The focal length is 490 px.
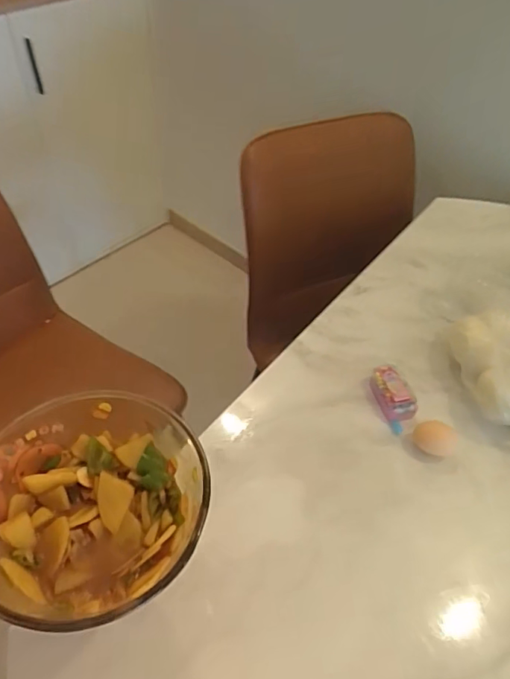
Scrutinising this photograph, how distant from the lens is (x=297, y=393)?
0.684 meters

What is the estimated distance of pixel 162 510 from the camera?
428 millimetres

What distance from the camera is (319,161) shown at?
1.121m

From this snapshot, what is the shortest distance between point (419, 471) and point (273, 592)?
23.6 cm

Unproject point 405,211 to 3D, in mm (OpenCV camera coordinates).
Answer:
(362, -308, 1186)

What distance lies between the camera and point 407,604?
51.6cm

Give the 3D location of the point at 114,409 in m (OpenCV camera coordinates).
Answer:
(-0.126, 0.062, 0.443)

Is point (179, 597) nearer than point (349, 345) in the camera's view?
Yes

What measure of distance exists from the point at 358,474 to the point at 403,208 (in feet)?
2.560

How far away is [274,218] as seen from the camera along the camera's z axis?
1.144 m

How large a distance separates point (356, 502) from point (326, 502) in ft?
0.114

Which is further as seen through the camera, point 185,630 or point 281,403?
point 281,403

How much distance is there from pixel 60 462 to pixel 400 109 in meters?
1.086

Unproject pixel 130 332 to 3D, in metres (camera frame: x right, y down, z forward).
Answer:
(-0.560, -0.032, 2.231)

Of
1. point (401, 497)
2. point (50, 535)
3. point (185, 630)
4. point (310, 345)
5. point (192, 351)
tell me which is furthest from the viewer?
point (192, 351)

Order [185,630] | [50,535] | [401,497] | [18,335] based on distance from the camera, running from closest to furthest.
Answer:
[50,535]
[185,630]
[401,497]
[18,335]

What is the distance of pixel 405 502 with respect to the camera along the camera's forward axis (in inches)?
23.33

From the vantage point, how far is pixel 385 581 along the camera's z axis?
20.89 inches

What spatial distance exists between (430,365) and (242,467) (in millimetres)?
329

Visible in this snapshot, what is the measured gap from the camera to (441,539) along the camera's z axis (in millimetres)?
563

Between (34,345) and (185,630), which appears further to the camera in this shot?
(34,345)

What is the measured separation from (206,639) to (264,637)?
58 mm

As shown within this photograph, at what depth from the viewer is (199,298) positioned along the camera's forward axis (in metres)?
2.157
